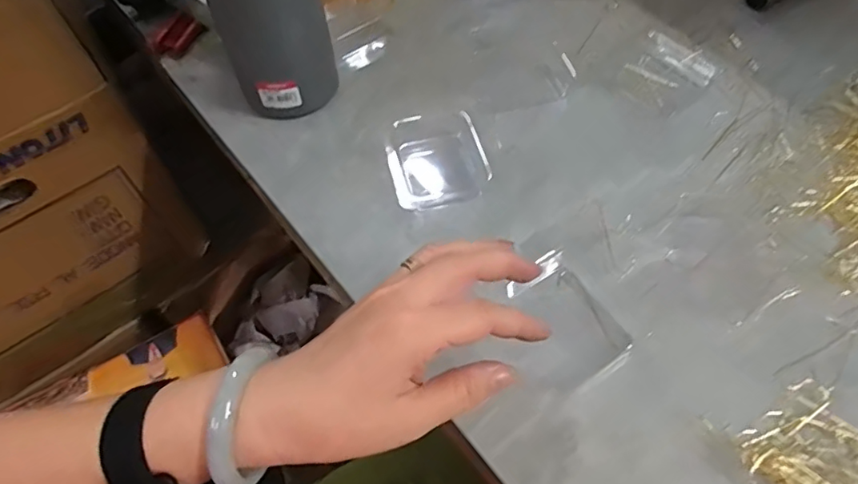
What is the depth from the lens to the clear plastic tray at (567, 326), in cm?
33.5
